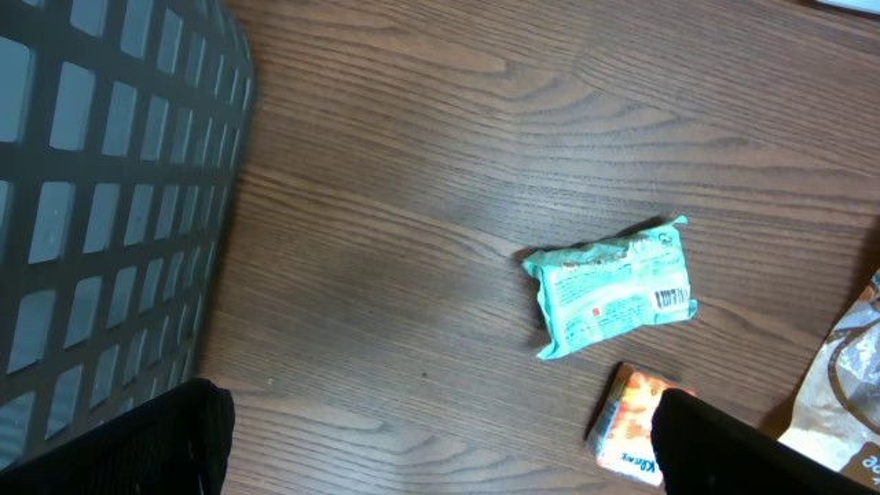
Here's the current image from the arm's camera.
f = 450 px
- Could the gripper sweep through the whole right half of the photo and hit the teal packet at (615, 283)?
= yes
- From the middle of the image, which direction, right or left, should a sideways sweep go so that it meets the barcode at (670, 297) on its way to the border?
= right
